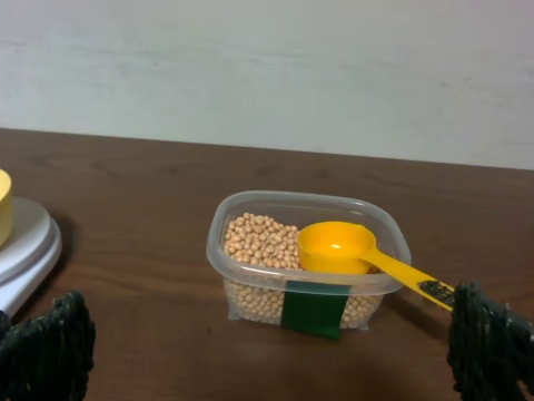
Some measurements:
How far from the camera would you say the yellow scoop is, in inches? Leave out the unit.
11.9

To get my fingers lined up with the yellow scoop, which way and how far do I move sideways, in inches? Leave out the unit. Positive means left.
-2.4

After a 10 inches push forward along its pointing axis, is the end effector still shy of the container at [258, 284]? Yes or no?
no

does the gripper's pointing line pass within 1.8 inches of the container at [258, 284]
Yes or no?
no

